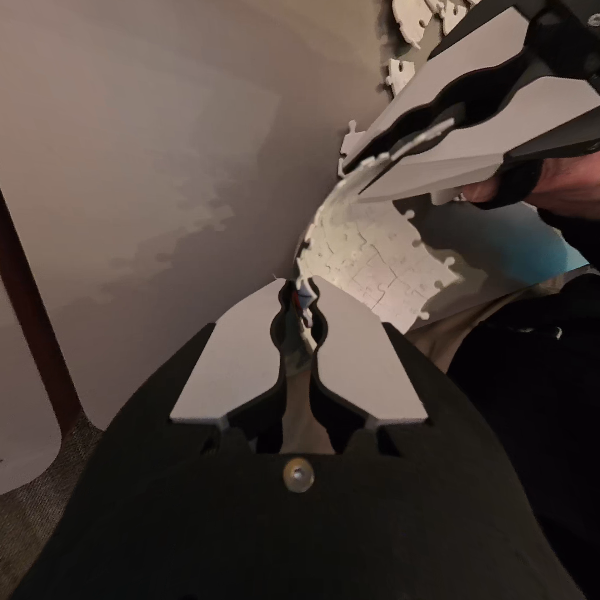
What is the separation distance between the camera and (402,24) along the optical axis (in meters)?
0.181

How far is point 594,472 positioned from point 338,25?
0.350 metres

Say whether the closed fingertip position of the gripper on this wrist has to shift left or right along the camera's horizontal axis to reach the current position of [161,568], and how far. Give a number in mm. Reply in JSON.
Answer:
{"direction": "left", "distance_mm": 21}

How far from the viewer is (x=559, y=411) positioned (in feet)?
0.674

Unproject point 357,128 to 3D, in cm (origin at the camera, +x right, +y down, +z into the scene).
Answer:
(4.2, -12.4, 18.3)

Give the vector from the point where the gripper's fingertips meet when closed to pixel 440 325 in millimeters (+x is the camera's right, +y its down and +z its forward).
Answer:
(168, 41, 159)

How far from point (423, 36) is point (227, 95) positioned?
0.571ft

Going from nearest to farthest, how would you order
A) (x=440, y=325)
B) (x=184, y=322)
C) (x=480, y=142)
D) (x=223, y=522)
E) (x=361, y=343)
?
(x=223, y=522)
(x=361, y=343)
(x=480, y=142)
(x=184, y=322)
(x=440, y=325)

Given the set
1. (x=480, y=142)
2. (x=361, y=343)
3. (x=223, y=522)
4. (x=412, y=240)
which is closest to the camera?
(x=223, y=522)

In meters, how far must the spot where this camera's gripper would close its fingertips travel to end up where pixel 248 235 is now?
0.047

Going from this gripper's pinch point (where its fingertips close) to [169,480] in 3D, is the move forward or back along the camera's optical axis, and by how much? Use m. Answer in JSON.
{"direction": "back", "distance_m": 0.095}

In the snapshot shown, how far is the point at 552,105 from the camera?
0.109 m

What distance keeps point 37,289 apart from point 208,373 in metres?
0.124

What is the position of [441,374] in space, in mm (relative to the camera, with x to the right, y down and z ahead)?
(42, 22, 74)

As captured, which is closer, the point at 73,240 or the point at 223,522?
the point at 223,522

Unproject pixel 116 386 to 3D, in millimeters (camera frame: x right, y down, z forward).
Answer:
(-101, 47, 138)

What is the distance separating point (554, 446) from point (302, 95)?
31.5 centimetres

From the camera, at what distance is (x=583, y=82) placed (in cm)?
10.7

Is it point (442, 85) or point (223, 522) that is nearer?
point (223, 522)

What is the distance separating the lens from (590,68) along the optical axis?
0.107m

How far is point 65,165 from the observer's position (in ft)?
0.383

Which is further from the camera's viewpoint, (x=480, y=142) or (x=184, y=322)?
(x=184, y=322)

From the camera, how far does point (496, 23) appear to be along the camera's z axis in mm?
121

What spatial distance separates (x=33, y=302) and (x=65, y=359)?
0.113 ft

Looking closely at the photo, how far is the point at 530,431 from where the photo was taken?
0.691 ft

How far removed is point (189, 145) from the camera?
137mm

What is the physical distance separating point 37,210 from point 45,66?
62 millimetres
